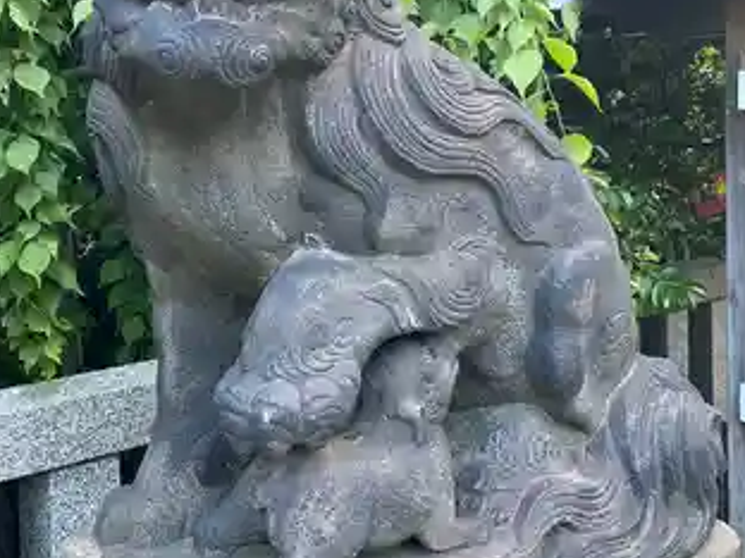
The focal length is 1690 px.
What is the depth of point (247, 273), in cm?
185.3
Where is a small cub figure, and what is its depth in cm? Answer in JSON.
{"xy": [345, 506], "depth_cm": 171.5}
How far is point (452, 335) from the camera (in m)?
1.842
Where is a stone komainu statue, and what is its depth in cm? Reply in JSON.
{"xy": [352, 239], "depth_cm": 184.1}
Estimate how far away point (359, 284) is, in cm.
176.6
